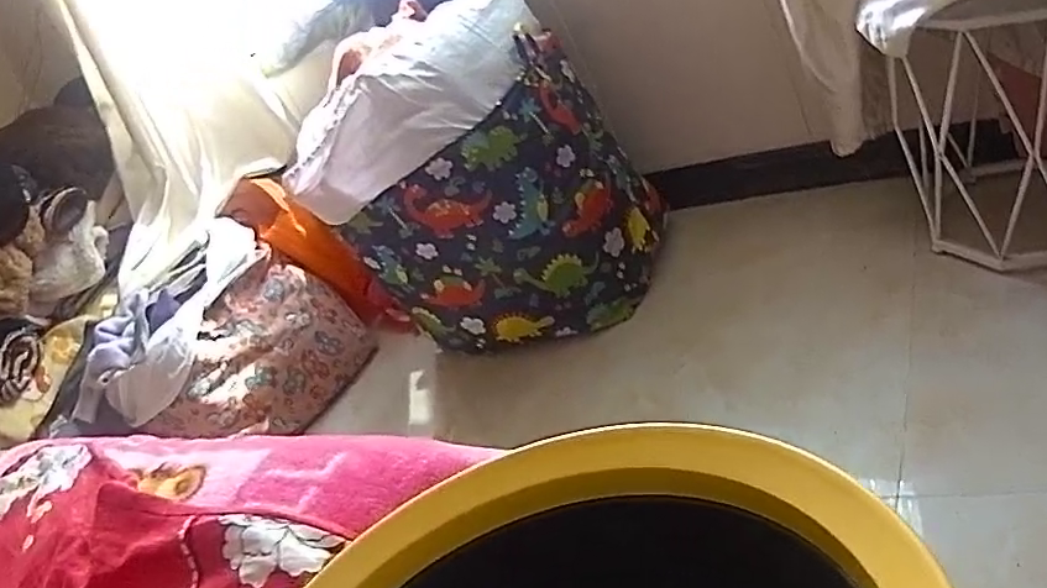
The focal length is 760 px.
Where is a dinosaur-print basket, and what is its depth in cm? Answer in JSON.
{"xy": [530, 226], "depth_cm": 121.7}
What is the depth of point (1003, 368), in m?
0.908
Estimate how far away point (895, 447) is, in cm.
89.9
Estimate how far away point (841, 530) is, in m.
0.223
